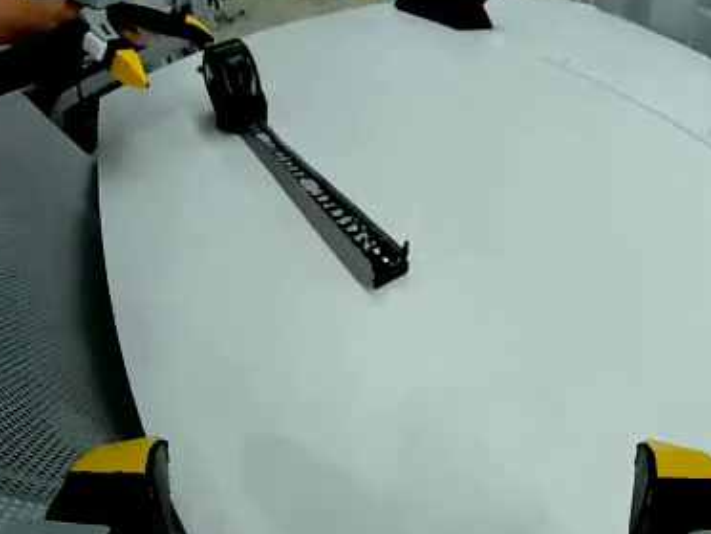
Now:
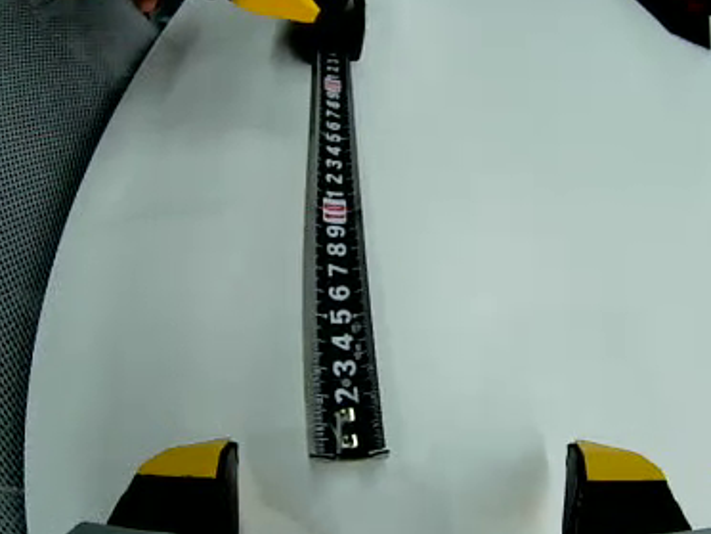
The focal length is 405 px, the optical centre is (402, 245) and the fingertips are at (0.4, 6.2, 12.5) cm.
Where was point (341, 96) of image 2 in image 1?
[276, 144]
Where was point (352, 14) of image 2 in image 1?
[256, 96]
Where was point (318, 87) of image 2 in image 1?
[254, 143]
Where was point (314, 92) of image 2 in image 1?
[254, 148]
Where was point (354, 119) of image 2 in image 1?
[297, 159]
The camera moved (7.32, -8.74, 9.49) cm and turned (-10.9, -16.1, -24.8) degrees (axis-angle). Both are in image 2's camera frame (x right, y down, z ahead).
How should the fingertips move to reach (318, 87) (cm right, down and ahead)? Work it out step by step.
Same point in image 1: (254, 143)
Lens distortion: small
With the camera's turn undone = (254, 143) rotated by (10.9, 16.1, 24.8) degrees = (438, 33)
Shift in x = 438 - 318 = 120 px
Pixels from centre = 438 - 402 = 36 px
Depth = (focal length · move right - pixels from centre · move ahead) / shift = (405 · 7.32 - 36 · 9.49) / 120 = (2964.6 - 341.64) / 120 = 2622.96 / 120 = 21.9 cm
Right of the camera ≈ -4.8 cm
Down from the camera ≈ -9.1 cm
Offset = (right, down, depth) - fingertips = (-4.8, -9.1, 21.9) - (0.4, 6.2, 12.5) = (-5.2, -15.3, 9.4) cm
Between the fingers? no
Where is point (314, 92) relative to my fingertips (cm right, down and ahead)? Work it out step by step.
Same point in image 1: (254, 148)
Lens distortion: small
With the camera's turn undone = (254, 148) rotated by (10.9, 16.1, 24.8) degrees = (436, 38)
Shift in x = 436 - 314 = 122 px
Pixels from centre = 436 - 402 = 34 px
Depth = (focal length · move right - pixels from centre · move ahead) / shift = (405 · 7.32 - 34 · 9.49) / 122 = (2964.6 - 322.66) / 122 = 2641.94 / 122 = 21.7 cm
Right of the camera ≈ -5.0 cm
Down from the camera ≈ -8.7 cm
Offset = (right, down, depth) - fingertips = (-5.0, -8.7, 21.7) - (0.4, 6.2, 12.5) = (-5.4, -14.9, 9.2) cm
Between the fingers? no
